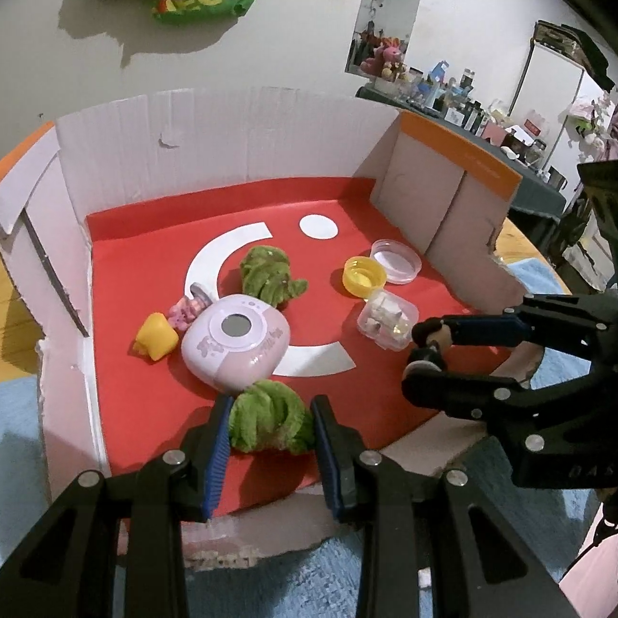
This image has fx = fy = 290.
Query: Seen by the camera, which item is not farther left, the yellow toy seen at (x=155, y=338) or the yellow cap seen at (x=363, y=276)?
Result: the yellow cap
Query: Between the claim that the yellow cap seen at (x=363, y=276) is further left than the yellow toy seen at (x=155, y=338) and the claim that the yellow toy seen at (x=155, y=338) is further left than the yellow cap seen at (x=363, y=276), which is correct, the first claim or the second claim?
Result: the second claim
